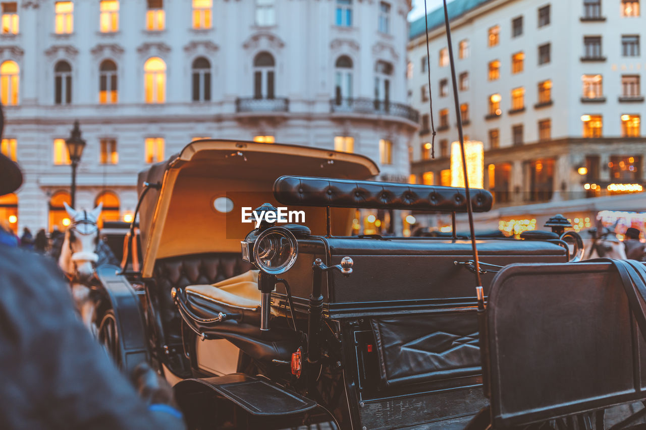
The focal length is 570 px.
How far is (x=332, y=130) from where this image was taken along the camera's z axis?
29.0 m

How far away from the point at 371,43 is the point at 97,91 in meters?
14.2

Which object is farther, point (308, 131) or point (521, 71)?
point (521, 71)

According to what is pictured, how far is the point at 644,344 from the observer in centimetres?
256

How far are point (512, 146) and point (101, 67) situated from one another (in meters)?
26.2

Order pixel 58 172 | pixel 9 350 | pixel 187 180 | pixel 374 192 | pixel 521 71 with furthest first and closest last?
pixel 521 71 > pixel 58 172 > pixel 187 180 > pixel 374 192 > pixel 9 350

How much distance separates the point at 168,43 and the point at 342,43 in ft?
28.8

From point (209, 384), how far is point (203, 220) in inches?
123

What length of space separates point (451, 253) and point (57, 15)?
104 ft

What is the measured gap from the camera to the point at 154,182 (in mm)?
5465

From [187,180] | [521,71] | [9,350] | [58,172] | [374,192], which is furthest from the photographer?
[521,71]

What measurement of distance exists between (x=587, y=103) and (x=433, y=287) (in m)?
36.4

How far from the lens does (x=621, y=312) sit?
249 cm

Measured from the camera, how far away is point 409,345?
295 centimetres

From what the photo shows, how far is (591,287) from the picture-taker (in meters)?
2.41

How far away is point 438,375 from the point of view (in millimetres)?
3000

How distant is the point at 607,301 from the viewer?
246 centimetres

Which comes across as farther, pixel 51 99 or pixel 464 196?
pixel 51 99

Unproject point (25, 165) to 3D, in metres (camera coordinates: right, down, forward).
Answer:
(-14.89, -2.48, 28.66)

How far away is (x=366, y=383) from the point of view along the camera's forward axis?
9.46 feet

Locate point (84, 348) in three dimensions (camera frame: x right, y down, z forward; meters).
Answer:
(-0.46, 0.26, 1.11)

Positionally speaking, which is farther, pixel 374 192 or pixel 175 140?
pixel 175 140

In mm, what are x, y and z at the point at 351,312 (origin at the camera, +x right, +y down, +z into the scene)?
(141, 489, 2873)
